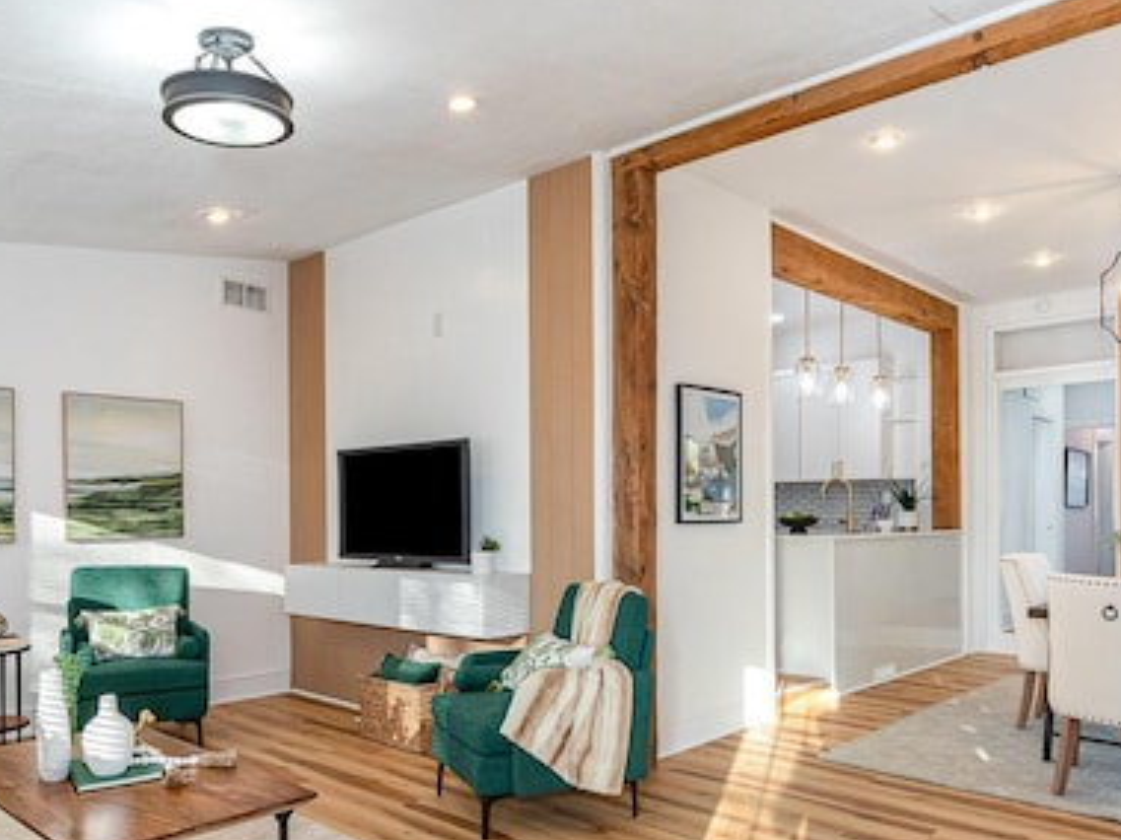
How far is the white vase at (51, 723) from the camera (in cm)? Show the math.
Endpoints: (49, 665), (56, 782)
Real span ~ 34.7 cm
Span in pixels = sqrt((56 - 49)**2 + (782 - 665)**2) = 117 px
Focal length ~ 930 px
Distance from the camera = focal length * real span / span in pixels = 930 * 34.7 / 117 = 275.8 cm
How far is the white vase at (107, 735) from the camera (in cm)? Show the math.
Endpoints: (107, 693), (107, 777)
Real span ~ 24.6 cm
Span in pixels = 777 - 693 = 84 px
Distance from the camera = focal length * real span / span in pixels = 930 * 24.6 / 84 = 272.4 cm
